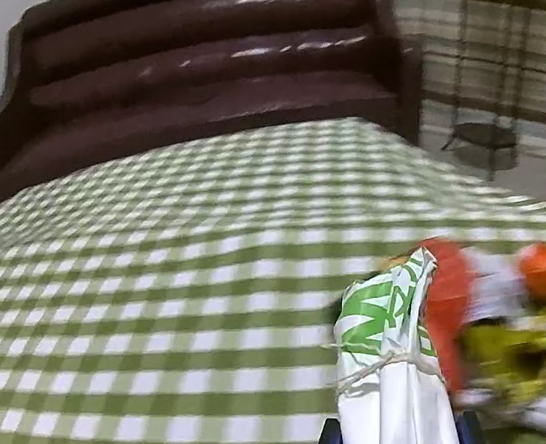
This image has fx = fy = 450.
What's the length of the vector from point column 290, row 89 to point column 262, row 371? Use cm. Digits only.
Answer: 165.7
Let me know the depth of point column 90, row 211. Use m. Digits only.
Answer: 0.449
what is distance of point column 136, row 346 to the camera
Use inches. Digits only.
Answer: 9.5
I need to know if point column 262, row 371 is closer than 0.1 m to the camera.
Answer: nope
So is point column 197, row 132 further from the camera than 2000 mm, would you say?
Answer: nope
